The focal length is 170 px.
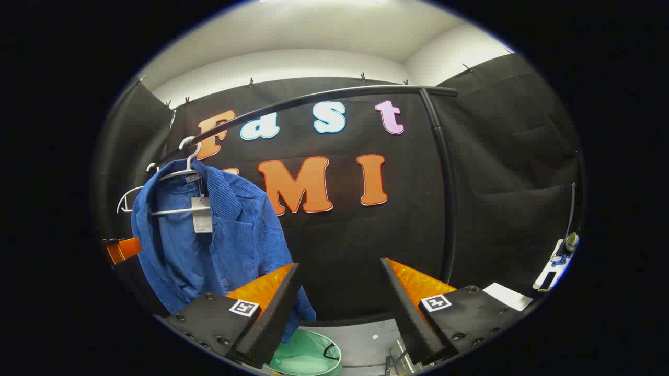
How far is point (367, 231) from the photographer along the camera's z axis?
2.953 feet

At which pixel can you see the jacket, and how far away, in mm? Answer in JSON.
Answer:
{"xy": [209, 240], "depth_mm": 310}

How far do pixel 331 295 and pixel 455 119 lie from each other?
1.478 m

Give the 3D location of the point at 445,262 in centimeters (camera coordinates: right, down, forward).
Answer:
(14.5, 10.6, 16.8)

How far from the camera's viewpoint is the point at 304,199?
846mm

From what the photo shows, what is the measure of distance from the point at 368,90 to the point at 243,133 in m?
0.828

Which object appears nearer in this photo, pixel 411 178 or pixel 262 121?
pixel 262 121

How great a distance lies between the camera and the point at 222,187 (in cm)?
31.4

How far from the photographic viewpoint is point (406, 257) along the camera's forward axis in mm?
926

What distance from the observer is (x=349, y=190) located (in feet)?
2.903

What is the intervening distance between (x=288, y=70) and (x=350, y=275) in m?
1.651

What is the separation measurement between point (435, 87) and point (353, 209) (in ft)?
2.543

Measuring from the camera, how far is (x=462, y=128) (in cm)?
72.7

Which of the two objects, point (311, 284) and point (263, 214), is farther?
point (311, 284)

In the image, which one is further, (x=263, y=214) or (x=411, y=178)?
(x=411, y=178)

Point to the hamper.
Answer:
(306,357)

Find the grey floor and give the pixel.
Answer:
(365, 334)

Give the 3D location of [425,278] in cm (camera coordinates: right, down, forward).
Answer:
(6.7, 7.2, 9.6)

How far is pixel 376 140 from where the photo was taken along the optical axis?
90.7 centimetres

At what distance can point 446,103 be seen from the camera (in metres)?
0.766
